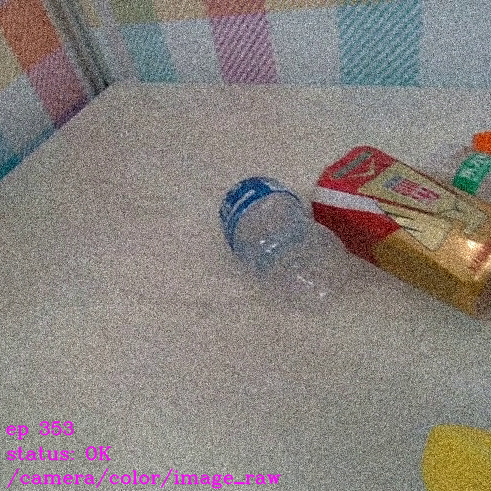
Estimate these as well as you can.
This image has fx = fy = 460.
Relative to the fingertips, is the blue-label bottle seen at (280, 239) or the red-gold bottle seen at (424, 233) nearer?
The blue-label bottle.
